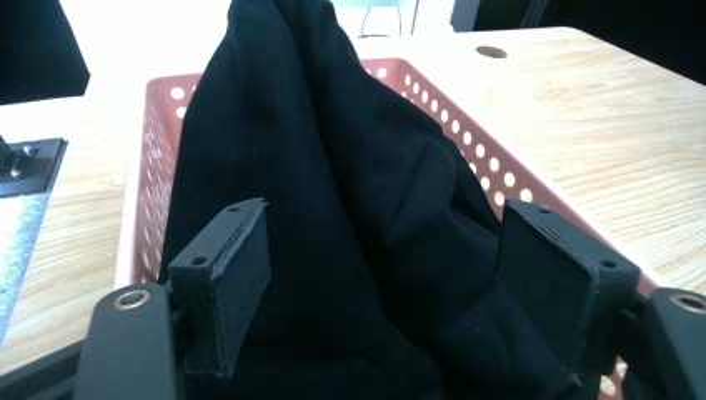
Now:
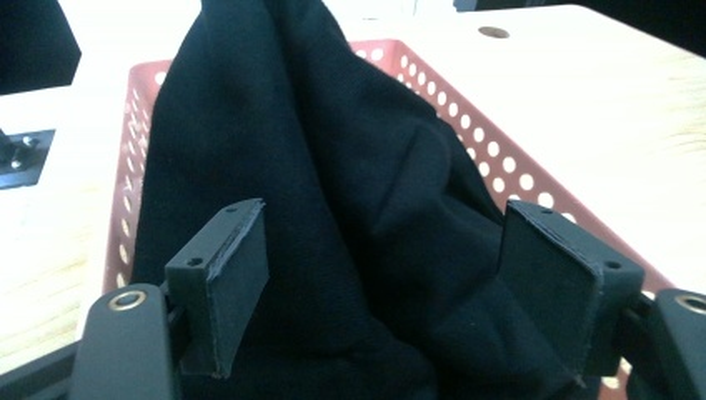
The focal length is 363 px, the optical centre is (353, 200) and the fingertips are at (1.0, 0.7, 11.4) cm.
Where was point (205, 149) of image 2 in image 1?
[234, 162]
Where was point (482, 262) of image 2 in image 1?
[485, 270]
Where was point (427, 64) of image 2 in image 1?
[430, 82]
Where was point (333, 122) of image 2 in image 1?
[349, 139]
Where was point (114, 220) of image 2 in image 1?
[137, 228]
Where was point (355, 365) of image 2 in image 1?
[371, 365]
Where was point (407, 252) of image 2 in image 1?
[418, 260]
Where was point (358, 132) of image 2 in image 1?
[374, 148]
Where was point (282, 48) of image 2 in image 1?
[305, 71]
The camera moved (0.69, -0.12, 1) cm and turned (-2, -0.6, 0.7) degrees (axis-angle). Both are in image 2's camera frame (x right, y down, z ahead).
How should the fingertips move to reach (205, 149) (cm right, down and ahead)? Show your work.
Match in image 1: (234, 162)
Lens distortion: small
Without the rotation = (234, 162) rotated by (2, 0.6, -0.7) degrees = (237, 151)
Parallax in x = 237 − 205 = 32 px
Pixels from centre = 237 − 353 = -116 px
Depth = (focal length × move right − pixels from centre × move ahead) / parallax = (363 × 0.69 − (-116) × 1) / 32 = (250.47 − (-116)) / 32 = 366.47 / 32 = 11.5 cm
Right of the camera = (x − centre x) × depth / focal length = (205 − 353) × 11.5 / 363 = -4.7 cm
Down from the camera = (y − centre y) × depth / focal length = (149 − 200) × 11.5 / 363 = -1.6 cm
From the fingertips = (right, down, depth) − fingertips = (-4.7, -1.6, 11.5) − (1.0, 0.7, 11.4) = (-5.7, -2.3, 0.1) cm
Between the fingers? no
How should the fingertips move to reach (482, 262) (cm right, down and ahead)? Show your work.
Match in image 1: (485, 270)
Lens distortion: small
Without the rotation = (485, 270) rotated by (2, 0.6, -0.7) degrees = (489, 256)
Parallax in x = 489 − 482 = 7 px, too small to triangulate
Depth ≈ 13.5 cm
Right of the camera = (x − centre x) × depth / focal length = (482 − 353) × 13.5 / 363 = 4.8 cm
Down from the camera = (y − centre y) × depth / focal length = (262 − 200) × 13.5 / 363 = 2.3 cm
From the fingertips = (right, down, depth) − fingertips = (4.8, 2.3, 13.5) − (1.0, 0.7, 11.4) = (3.8, 1.6, 2.1) cm
Between the fingers? no
